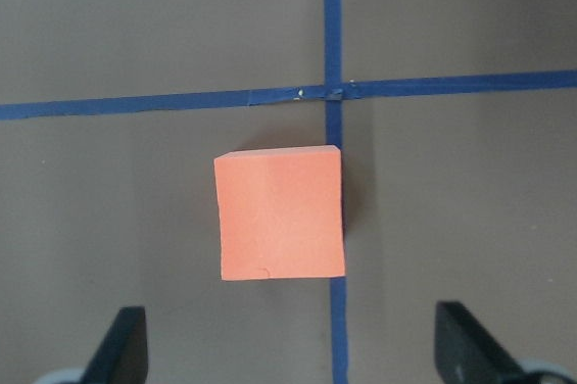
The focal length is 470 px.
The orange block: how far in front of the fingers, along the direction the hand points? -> about 6.7cm
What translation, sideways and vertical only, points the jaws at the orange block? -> left by 0.0cm, up by 2.8cm
